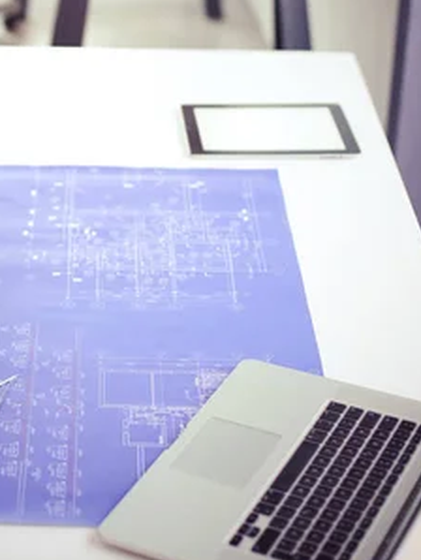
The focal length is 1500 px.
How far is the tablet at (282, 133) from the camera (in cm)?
216.8
